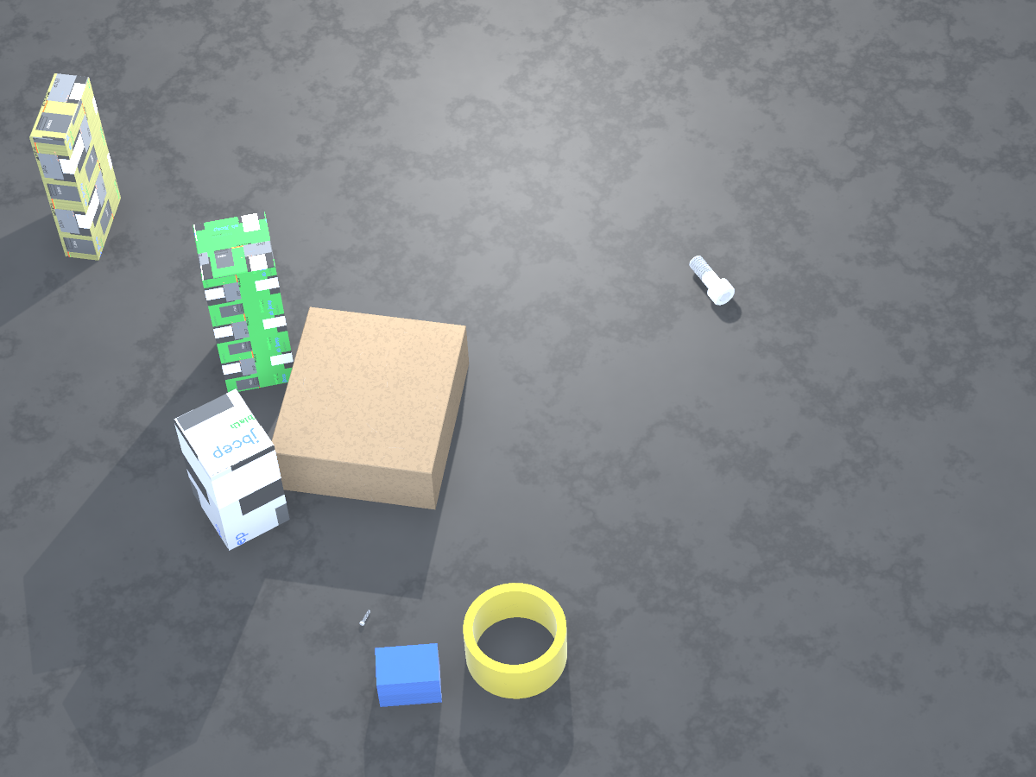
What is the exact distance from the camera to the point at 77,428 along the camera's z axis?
2.282 metres

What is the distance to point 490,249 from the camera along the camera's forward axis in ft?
7.864

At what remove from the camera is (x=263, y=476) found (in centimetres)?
213.6

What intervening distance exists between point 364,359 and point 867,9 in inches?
29.50

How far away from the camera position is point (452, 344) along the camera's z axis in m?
2.248

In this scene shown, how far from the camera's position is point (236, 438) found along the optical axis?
2.114m

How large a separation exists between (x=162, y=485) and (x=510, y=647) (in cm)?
38.5

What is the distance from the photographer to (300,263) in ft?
7.854

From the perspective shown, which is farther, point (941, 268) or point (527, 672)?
point (941, 268)

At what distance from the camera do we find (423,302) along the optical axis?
2.360 m

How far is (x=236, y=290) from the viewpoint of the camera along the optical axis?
2.173 metres

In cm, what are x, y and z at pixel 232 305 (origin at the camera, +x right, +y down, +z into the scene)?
(-27.0, -7.9, 219.0)

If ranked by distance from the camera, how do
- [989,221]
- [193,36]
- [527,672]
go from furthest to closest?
[193,36] > [989,221] > [527,672]

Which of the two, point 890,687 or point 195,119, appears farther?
point 195,119

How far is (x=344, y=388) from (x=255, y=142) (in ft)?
1.306

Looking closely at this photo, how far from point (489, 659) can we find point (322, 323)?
1.324 ft

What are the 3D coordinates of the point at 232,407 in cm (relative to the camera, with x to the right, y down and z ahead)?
(-26.4, 1.7, 213.4)

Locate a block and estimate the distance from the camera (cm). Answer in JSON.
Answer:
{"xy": [407, 675], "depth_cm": 206.4}
